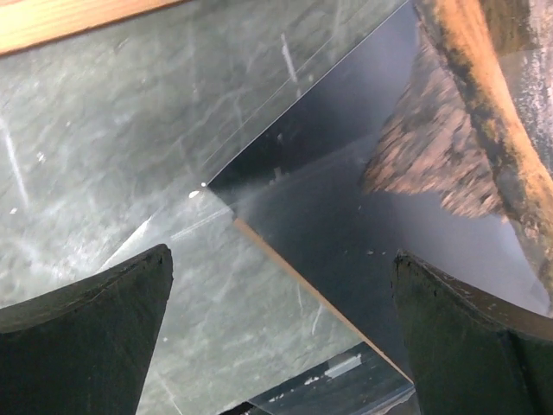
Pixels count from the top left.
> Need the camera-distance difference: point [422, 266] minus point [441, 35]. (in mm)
-84
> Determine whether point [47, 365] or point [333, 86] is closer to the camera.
point [47, 365]
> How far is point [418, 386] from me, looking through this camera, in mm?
115
